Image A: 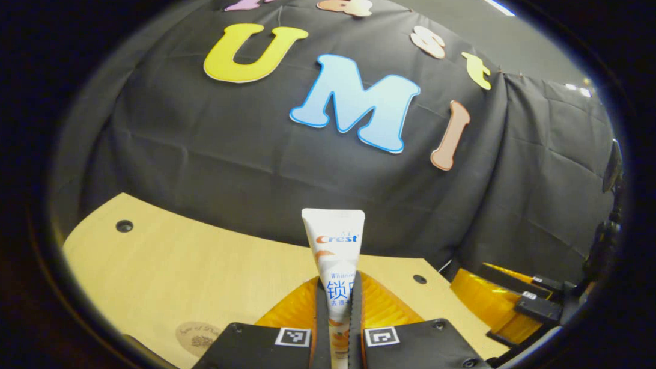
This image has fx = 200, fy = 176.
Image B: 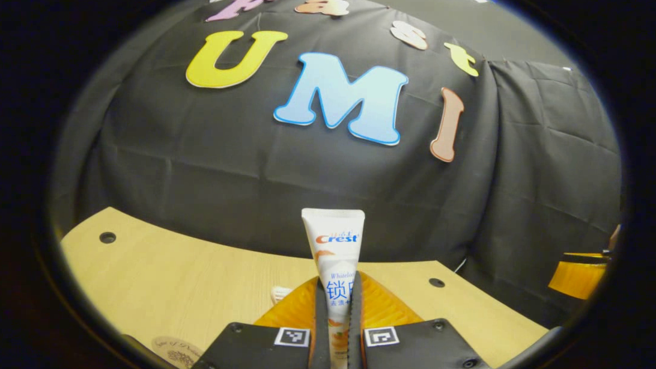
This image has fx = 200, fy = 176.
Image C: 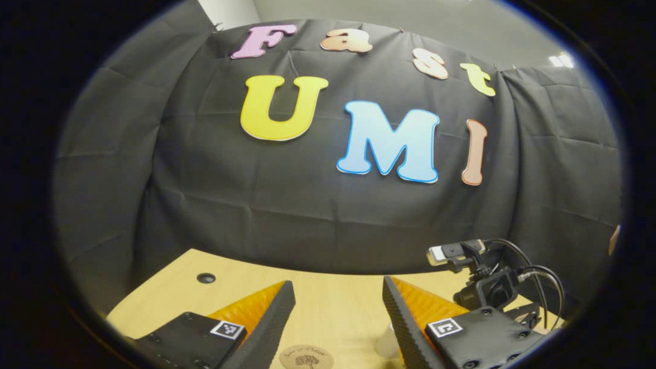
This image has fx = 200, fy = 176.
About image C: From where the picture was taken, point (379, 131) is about 0.71m away.
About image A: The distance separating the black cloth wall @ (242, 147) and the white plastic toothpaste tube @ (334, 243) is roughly 0.57m.
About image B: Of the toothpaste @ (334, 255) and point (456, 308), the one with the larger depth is point (456, 308).
